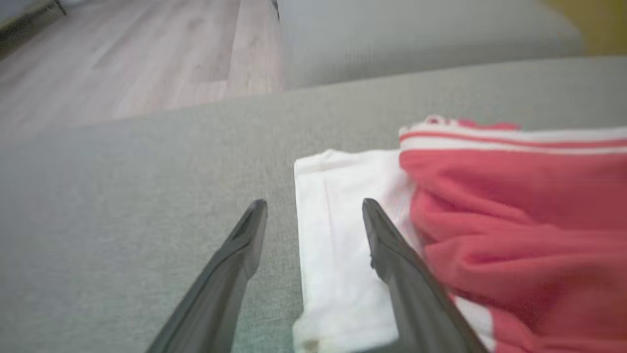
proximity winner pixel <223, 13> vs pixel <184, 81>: pixel <184, 81>
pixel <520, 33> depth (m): 0.388
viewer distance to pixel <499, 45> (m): 0.382
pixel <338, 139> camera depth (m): 0.184
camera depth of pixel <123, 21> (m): 1.494
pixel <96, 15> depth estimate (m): 1.620
